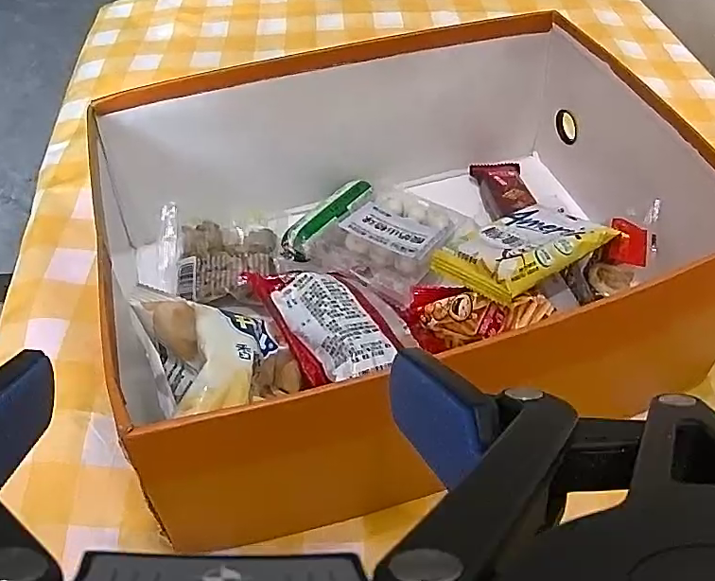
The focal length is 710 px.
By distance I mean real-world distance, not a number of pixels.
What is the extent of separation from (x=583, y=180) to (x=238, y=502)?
0.978ft

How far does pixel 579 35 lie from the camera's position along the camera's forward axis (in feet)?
1.287

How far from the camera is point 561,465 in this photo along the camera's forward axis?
0.319 ft

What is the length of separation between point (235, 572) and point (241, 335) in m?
0.242

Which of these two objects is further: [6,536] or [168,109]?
[168,109]

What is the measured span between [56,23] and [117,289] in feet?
4.935

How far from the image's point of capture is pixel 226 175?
0.408 m

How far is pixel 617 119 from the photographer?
1.266 ft

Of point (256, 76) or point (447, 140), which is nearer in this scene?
point (256, 76)

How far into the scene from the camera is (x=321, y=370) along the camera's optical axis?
12.92 inches

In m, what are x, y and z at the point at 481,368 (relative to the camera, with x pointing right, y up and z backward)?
(0.045, -0.028, -0.249)

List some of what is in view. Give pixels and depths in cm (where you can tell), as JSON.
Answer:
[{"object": "yellow checked tablecloth", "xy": [341, 7], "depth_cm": 64.3}, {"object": "orange box", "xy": [400, 453]}, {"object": "yellow packet", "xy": [521, 257], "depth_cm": 33.2}, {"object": "red-and-white packet", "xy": [332, 324], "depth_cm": 33.2}]

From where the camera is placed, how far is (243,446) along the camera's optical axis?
237 millimetres

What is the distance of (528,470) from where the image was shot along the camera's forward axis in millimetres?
86

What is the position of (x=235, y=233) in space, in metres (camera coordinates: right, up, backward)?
(-0.068, 0.032, -0.395)

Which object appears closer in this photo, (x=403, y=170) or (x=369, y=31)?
(x=403, y=170)

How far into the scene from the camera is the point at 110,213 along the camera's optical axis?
1.113 feet

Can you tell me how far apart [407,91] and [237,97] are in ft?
0.340
